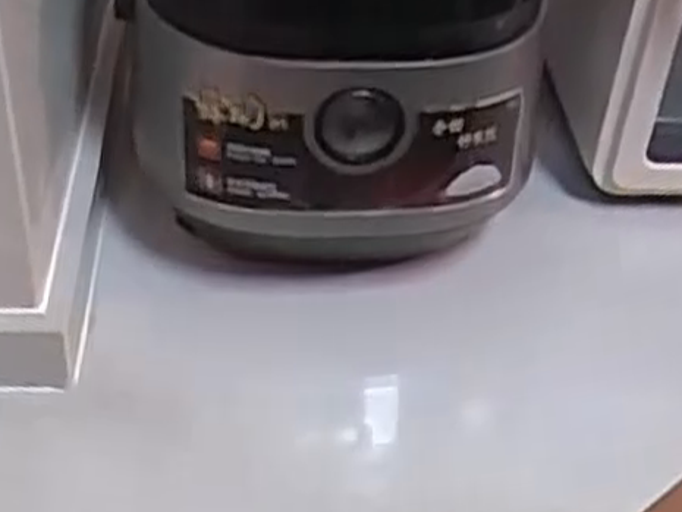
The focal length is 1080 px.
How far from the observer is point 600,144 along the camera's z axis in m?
0.778

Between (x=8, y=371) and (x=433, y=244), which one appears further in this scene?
(x=433, y=244)

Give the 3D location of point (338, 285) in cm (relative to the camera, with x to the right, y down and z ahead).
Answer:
(-0.2, 2.1, 77.2)

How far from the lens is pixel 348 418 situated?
807 mm

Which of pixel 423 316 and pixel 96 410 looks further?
pixel 423 316

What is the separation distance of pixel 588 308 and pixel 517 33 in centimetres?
25.5

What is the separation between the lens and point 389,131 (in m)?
0.653

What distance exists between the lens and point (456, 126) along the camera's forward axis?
66.3 centimetres

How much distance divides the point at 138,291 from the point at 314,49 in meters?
0.214

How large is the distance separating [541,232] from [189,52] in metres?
0.296

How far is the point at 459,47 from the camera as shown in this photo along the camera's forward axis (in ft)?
2.176

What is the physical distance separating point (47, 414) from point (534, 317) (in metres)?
0.369

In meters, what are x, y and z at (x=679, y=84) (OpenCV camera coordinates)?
(0.235, -0.119, 0.748)

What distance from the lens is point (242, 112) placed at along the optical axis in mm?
658

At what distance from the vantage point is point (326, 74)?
63.5 cm

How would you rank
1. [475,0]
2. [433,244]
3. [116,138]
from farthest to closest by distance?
[116,138] → [433,244] → [475,0]

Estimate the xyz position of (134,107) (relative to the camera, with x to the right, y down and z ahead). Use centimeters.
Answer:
(-15.4, -11.0, 79.6)

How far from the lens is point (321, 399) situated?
78.6cm

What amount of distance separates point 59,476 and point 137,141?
10.80 inches

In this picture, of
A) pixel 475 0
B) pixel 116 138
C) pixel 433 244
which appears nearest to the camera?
pixel 475 0

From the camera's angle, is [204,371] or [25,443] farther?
[204,371]

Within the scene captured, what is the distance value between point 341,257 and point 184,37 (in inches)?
7.40

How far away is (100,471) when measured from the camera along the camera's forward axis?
653 mm
